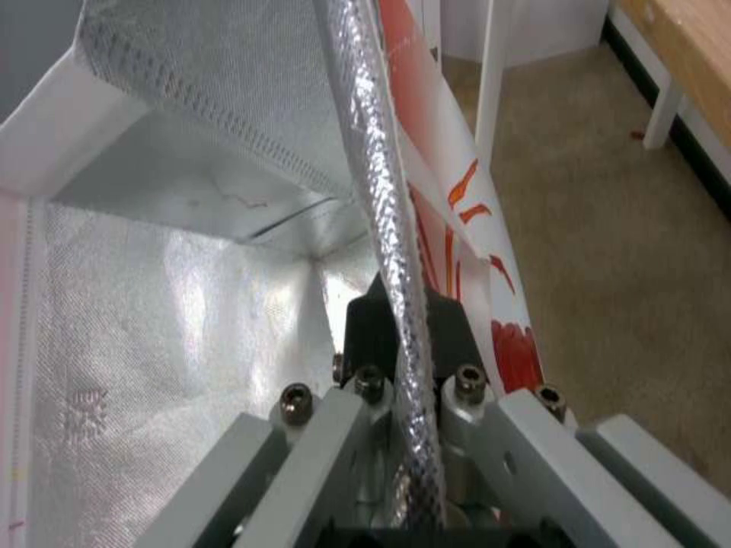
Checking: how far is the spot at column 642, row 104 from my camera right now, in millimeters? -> 1156 mm
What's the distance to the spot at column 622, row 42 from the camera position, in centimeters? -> 124.2 cm
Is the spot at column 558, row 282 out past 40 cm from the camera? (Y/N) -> Y
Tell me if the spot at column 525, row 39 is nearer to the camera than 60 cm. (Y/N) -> N
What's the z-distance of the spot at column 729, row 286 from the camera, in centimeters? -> 85.5 cm
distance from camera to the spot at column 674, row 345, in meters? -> 0.821 m
